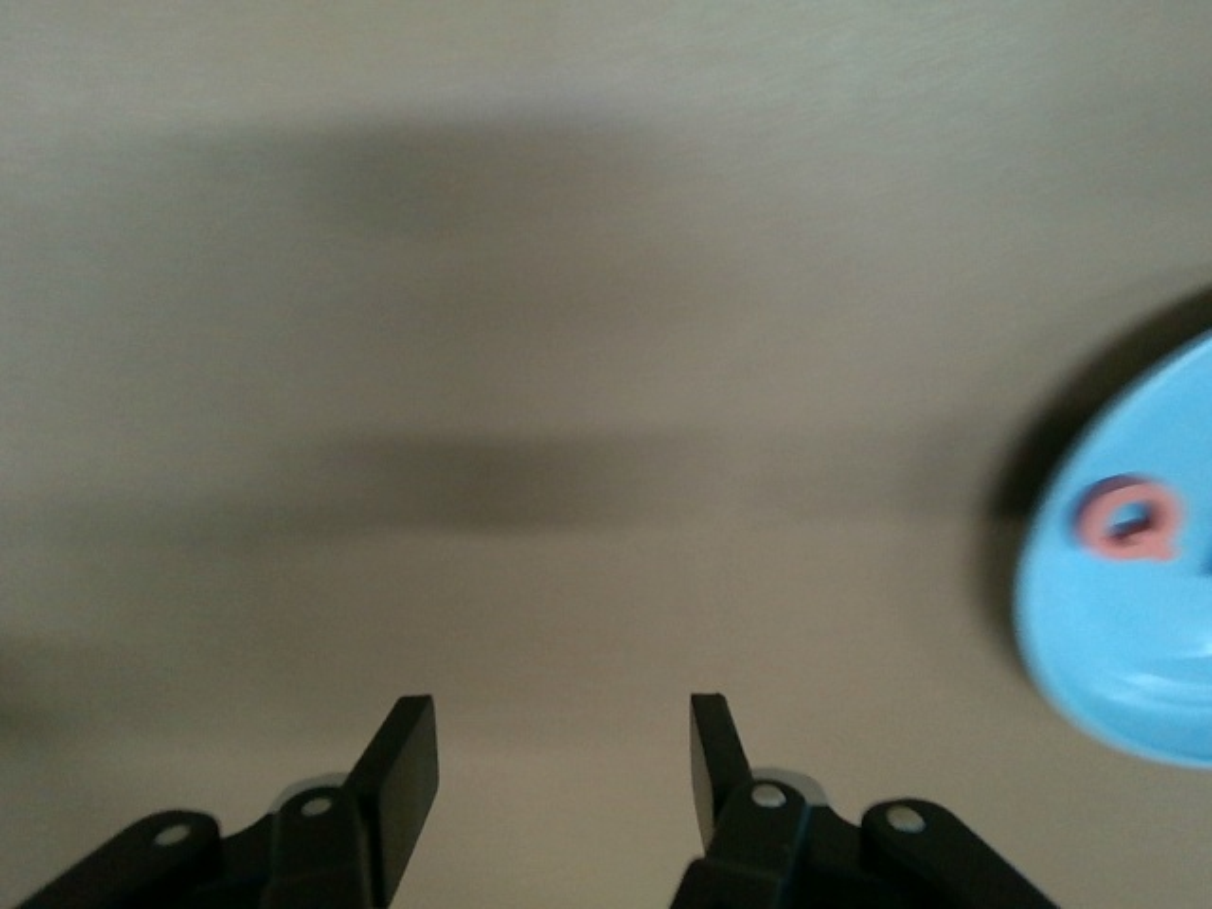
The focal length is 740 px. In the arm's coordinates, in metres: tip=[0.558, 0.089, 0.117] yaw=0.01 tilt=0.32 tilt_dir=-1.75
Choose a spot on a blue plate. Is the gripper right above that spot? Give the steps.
Blue plate: pixel (1137, 661)
Going straight down, the gripper lands at: (597, 483)
Gap right in the picture ≈ 0.215 m
Gap up in the picture ≈ -0.074 m
Picture right, in the arm's axes = (cos(yaw), sin(yaw)) = (cos(0.01), sin(0.01)) = (1.000, 0.010)
Picture up, in the arm's axes = (-sin(yaw), cos(yaw)) = (-0.010, 1.000)
Move = gap right · picture right + gap up · picture up = 0.215 · (1.000, 0.010) + (-0.074) · (-0.010, 1.000) = (0.216, -0.072) m
New position = tip + move = (0.558, 0.089) + (0.216, -0.072) = (0.774, 0.017) m
Distance to move = √(0.216² + (-0.072)²) = 0.228 m
Lined up (within 0.02 m)? 0.228 ≥ 0.02, so no
